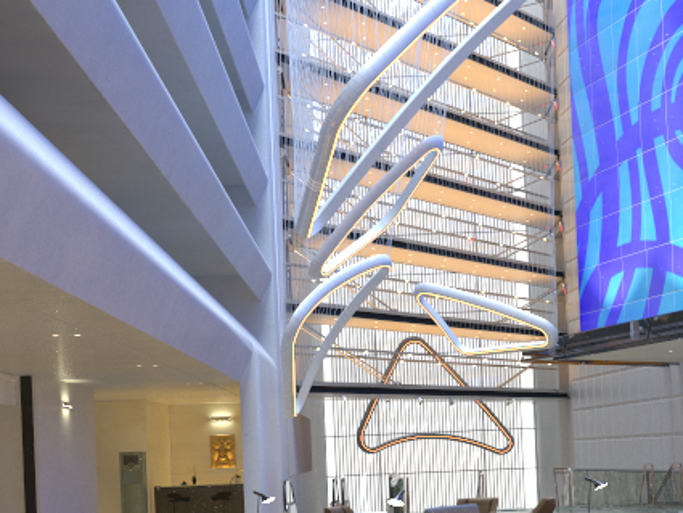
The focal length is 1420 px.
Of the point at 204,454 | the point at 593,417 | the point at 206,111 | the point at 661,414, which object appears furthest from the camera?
the point at 593,417

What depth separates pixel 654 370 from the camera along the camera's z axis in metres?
48.3

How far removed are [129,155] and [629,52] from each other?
19.1 metres

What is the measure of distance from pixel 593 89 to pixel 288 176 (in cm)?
1262

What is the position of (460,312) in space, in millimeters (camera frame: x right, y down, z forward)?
(4433, 2096, 53086)

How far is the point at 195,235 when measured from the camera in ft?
105

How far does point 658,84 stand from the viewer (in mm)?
37143

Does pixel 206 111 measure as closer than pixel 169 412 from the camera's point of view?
Yes

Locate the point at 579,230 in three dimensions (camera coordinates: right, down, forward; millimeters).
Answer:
(6908, -738, 41484)

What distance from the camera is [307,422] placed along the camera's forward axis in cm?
5443

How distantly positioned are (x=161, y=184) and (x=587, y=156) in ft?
59.5

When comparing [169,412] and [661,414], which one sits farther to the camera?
[661,414]

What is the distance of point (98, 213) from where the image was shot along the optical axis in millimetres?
14399

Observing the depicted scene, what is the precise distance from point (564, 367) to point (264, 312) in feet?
78.5

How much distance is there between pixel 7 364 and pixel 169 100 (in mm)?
6035

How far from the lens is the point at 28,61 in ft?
59.7

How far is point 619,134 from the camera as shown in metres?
39.2

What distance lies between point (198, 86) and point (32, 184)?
15.1 m

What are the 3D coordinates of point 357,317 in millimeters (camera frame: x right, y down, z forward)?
(538, 2035, 47391)

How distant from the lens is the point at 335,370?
46.1 meters

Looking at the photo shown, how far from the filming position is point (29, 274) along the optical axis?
1285 centimetres

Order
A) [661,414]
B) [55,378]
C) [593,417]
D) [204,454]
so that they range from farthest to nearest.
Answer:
[593,417]
[661,414]
[204,454]
[55,378]
